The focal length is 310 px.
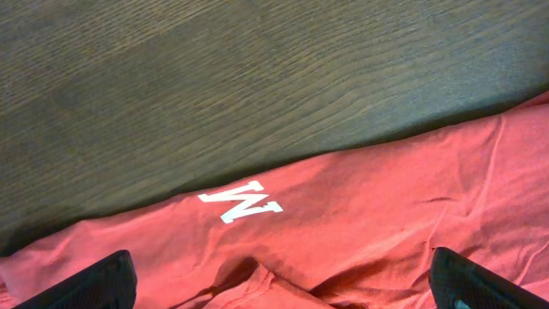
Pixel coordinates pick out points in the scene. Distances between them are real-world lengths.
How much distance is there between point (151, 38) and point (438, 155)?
0.678ft

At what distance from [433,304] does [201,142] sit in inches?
7.79

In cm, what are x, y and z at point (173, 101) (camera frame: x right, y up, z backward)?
(-6.8, 3.6, -21.0)

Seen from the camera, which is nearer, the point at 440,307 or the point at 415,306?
the point at 440,307

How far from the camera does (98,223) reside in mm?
217

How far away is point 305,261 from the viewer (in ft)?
0.686

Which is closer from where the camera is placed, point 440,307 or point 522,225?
point 440,307

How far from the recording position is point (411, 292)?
0.207m

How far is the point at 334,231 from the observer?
20.7cm

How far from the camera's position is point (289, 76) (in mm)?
207

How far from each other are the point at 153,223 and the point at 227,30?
0.459ft

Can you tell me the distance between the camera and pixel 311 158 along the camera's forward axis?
209mm

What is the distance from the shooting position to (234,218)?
0.689 feet

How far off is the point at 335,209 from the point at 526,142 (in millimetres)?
136

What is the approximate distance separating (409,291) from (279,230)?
0.100 m

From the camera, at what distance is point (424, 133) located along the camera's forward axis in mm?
203

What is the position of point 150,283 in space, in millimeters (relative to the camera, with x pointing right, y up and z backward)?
(-88, -91, -218)

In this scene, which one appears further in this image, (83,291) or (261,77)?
(261,77)

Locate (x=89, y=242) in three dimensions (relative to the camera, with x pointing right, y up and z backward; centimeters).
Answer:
(-12.8, -6.1, -21.4)

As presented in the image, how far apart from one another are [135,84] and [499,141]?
24.9cm

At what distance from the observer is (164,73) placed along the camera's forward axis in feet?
0.680
